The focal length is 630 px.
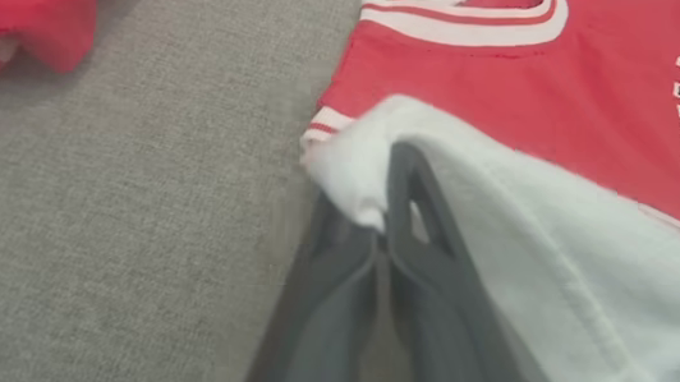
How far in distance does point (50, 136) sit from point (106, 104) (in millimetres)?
19

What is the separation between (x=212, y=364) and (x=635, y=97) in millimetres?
185

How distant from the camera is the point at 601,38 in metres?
0.27

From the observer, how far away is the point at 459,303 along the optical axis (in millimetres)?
74

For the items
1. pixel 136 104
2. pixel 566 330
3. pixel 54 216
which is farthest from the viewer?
pixel 136 104

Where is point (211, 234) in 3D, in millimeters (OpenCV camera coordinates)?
(-35, 11, 181)

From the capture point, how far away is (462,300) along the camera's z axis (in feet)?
0.24

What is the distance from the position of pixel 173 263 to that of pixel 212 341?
0.02 m

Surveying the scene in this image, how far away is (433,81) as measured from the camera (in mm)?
223

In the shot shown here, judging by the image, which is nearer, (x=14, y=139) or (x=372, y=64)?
(x=14, y=139)

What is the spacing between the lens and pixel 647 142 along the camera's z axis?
226 mm

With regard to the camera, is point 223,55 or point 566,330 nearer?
point 566,330

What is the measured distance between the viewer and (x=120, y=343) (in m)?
0.16

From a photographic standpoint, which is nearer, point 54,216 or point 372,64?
point 54,216

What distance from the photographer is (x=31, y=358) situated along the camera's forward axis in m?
0.16

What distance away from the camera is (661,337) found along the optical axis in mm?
129

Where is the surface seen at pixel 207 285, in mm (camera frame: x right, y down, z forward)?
(-34, 24, 174)

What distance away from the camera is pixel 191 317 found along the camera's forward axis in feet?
0.56

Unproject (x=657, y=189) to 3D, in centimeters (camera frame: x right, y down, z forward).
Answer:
(10.6, 0.0, 20.7)

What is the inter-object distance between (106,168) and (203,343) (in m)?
0.06

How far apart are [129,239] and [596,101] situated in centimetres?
17.5

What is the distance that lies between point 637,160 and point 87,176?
0.580 feet

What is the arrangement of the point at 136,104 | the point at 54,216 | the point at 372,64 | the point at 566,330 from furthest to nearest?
1. the point at 372,64
2. the point at 136,104
3. the point at 54,216
4. the point at 566,330
